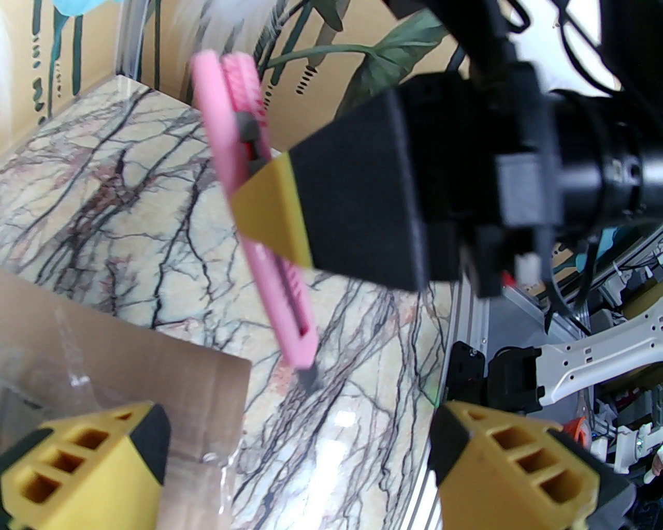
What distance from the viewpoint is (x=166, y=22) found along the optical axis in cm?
46.5

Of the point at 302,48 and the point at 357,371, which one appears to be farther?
the point at 302,48

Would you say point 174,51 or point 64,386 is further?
point 174,51

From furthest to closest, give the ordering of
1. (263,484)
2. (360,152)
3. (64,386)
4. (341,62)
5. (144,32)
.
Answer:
(144,32), (341,62), (263,484), (64,386), (360,152)

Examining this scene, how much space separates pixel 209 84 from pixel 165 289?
28.6cm

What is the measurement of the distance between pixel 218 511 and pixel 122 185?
0.396 meters

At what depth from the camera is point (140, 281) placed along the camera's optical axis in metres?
0.350

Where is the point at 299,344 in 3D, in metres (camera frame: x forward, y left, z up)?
(0.147, 0.001, -0.039)

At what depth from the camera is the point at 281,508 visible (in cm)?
27.6

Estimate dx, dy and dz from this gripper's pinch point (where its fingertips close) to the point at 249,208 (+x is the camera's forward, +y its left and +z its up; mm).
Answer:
(21, 12, 61)

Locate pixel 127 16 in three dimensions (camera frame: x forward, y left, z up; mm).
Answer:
(437, 312, 426)

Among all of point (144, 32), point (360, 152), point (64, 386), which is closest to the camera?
point (360, 152)

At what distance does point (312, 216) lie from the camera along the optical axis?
0.320 ft

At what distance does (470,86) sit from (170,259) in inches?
14.19

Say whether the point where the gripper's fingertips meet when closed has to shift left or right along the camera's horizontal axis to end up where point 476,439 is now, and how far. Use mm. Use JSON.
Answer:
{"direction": "right", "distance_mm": 47}

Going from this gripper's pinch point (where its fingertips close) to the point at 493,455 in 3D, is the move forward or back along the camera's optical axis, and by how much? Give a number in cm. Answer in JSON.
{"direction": "back", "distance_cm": 3.5}

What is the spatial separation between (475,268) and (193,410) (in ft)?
0.480

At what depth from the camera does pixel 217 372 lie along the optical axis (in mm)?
177

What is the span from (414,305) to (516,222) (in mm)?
424

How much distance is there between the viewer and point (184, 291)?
0.365 meters

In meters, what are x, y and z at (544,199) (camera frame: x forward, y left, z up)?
(0.069, -0.061, 0.014)

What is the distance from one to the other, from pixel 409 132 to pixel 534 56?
44.6 centimetres

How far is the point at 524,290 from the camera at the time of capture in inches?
24.22

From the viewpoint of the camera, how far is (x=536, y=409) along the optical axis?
0.272 metres

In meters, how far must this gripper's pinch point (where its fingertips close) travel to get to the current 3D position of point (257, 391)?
0.267

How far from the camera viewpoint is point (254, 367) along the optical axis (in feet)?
1.149

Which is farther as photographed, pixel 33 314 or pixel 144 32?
pixel 144 32
